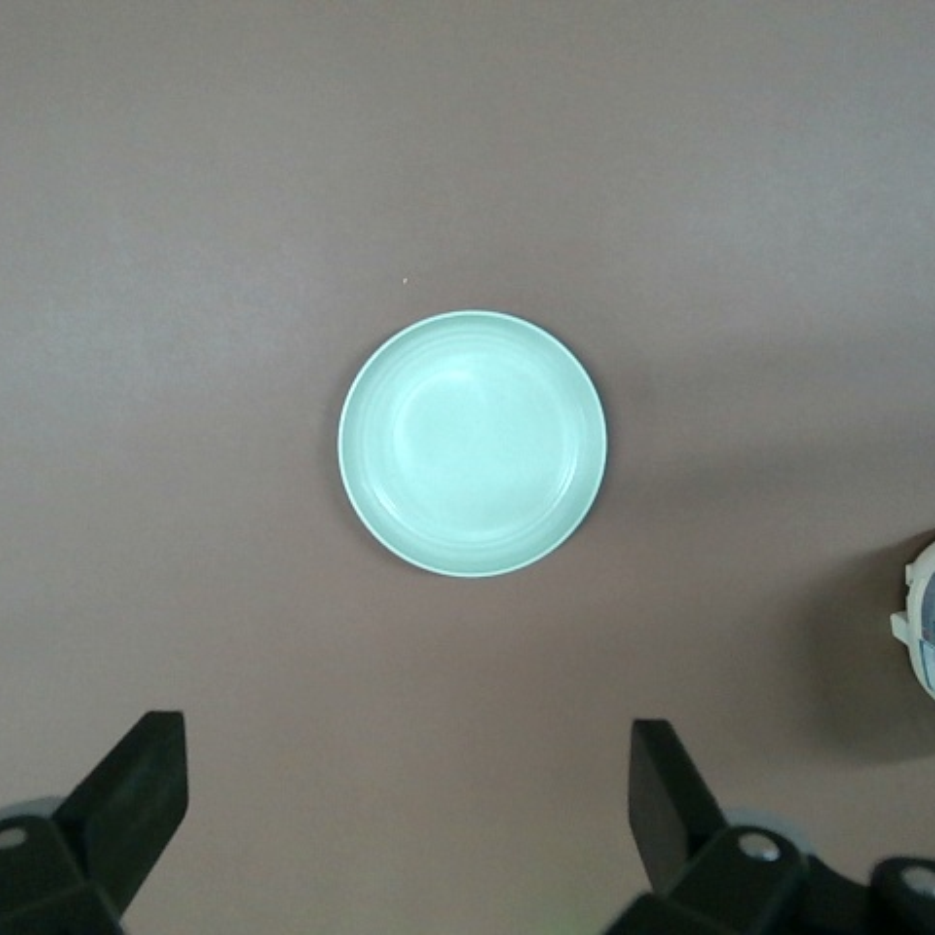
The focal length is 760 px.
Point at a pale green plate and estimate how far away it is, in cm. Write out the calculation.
Location: (474, 423)
Edge pixels: (339, 444), (604, 444)
Apparent size = 604 − 339 = 265 px
True size ≈ 18.8 cm
Depth = focal length × true size ÷ apparent size = 760 × 18.8 ÷ 265 = 53.9 cm
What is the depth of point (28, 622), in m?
0.581
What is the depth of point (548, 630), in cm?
57.9
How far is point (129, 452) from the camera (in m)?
0.557
